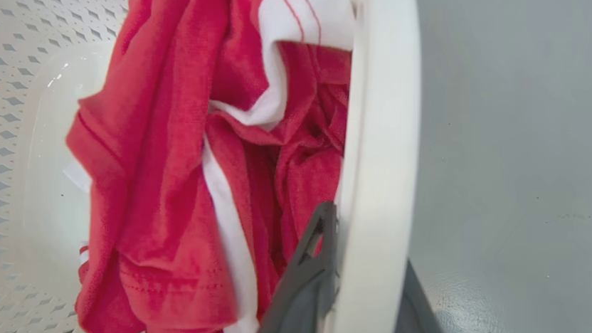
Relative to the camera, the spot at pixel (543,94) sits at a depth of 7 inches.
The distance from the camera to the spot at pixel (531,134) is 7 inches.
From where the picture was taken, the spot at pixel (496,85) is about 7 inches away.
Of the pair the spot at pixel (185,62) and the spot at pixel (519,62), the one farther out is the spot at pixel (519,62).
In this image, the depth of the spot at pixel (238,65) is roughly 5 inches.
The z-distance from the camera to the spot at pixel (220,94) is 5 inches.
